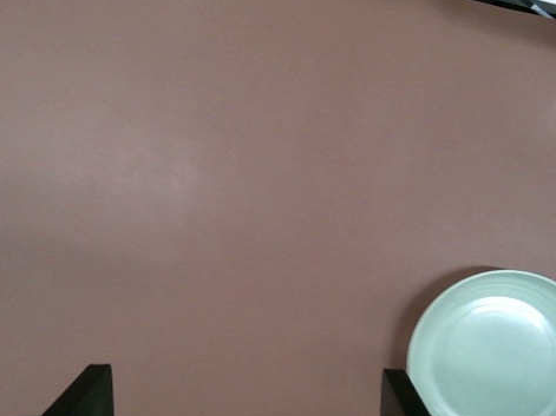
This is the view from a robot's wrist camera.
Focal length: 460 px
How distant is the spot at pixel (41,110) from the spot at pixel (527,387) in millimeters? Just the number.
603
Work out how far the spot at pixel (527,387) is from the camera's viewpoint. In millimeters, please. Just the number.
465
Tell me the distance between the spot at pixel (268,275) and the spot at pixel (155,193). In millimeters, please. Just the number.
153
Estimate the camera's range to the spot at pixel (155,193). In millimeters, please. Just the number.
503
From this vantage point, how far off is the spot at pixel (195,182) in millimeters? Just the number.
502
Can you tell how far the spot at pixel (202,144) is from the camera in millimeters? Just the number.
503
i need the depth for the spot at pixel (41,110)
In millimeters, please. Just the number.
514
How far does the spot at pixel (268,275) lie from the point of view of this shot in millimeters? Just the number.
493
